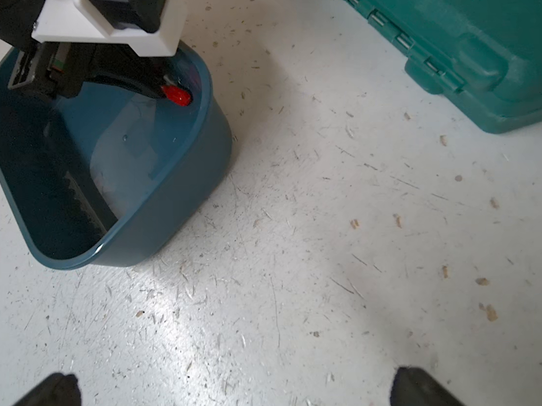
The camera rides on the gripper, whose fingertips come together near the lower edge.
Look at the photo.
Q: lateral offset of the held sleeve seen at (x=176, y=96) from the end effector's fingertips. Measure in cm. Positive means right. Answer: -4.3
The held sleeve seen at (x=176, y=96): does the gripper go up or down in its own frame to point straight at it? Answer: up
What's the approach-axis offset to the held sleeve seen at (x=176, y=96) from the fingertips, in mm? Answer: 207
